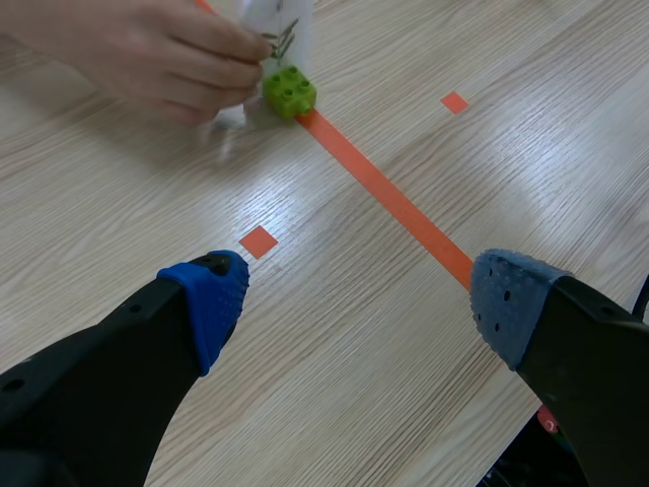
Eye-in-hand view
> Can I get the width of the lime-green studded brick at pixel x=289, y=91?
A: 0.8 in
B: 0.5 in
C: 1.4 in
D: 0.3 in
C
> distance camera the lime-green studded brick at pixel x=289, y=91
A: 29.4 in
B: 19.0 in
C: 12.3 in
C
